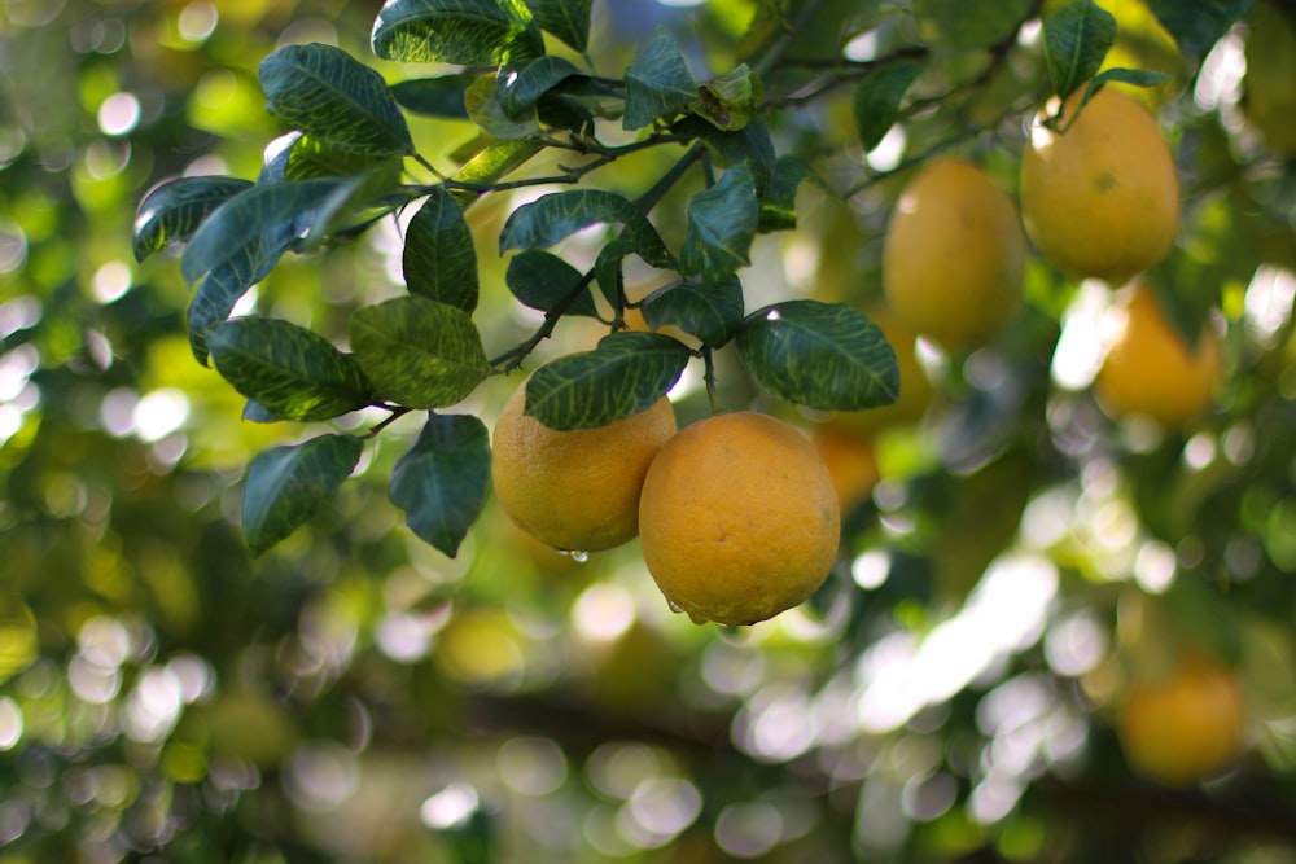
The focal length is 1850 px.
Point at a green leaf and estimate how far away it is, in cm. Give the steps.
Location: (577, 218)
Endpoints: (508, 216), (656, 229)
Span in pixels = sqrt((656 - 508)^2 + (229 - 216)^2) = 149 px
Actual span ≈ 5.0 cm
Depth = focal length * actual span / span in pixels = 1850 * 5.0 / 149 = 62.1 cm
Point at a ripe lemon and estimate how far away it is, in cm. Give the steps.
Location: (738, 518)
Endpoints: (722, 622), (753, 412)
Span in pixels = sqrt((753 - 722)^2 + (622 - 412)^2) = 212 px
Actual span ≈ 7.3 cm
Depth = focal length * actual span / span in pixels = 1850 * 7.3 / 212 = 63.7 cm
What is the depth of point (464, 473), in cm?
59.6
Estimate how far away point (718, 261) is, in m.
0.59
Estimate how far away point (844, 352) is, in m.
0.59
